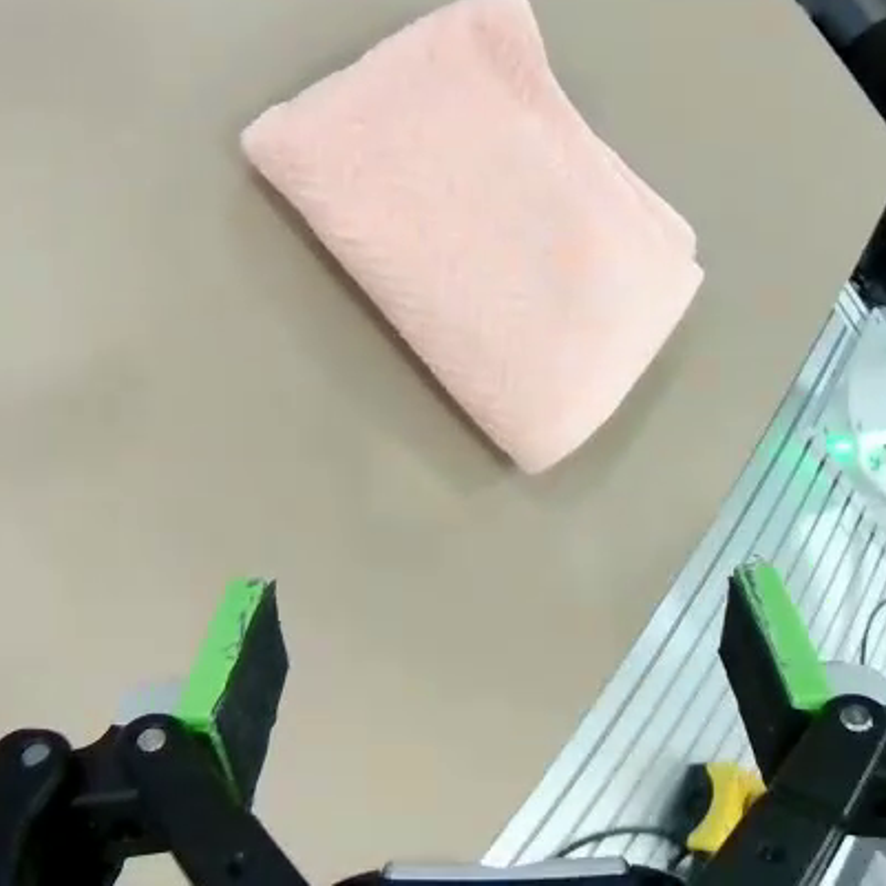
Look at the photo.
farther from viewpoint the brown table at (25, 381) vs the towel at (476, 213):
the towel
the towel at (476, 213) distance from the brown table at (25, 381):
25.9 cm
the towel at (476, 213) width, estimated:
24.5 cm
